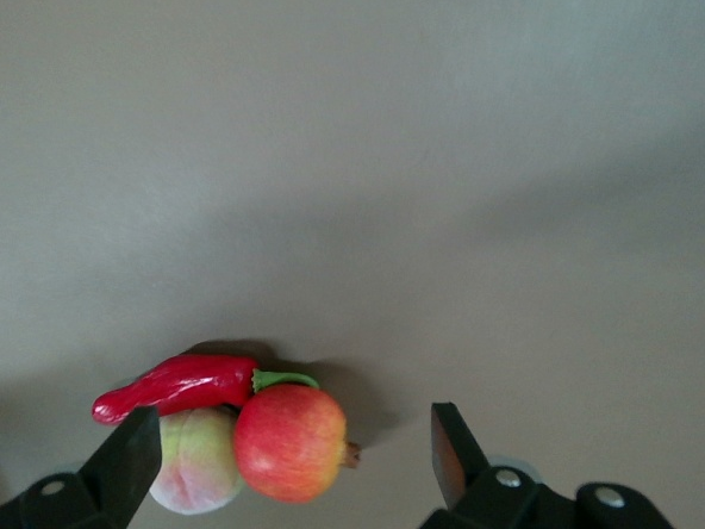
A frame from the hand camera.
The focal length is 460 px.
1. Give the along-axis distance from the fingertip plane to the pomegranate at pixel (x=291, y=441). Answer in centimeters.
It's 11.9 centimeters.
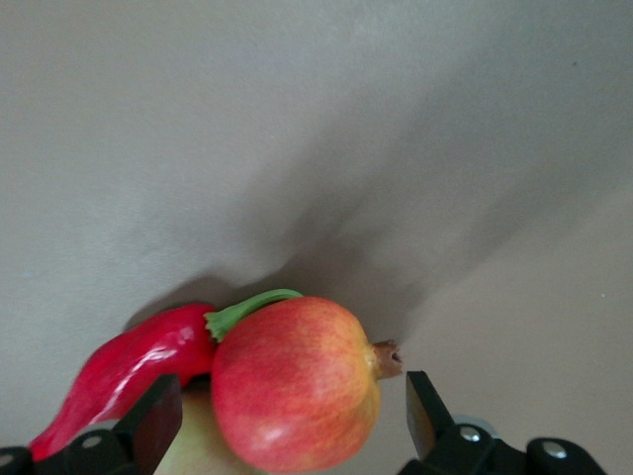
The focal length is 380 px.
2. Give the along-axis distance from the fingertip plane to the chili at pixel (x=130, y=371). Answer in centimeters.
It's 1.5 centimeters.
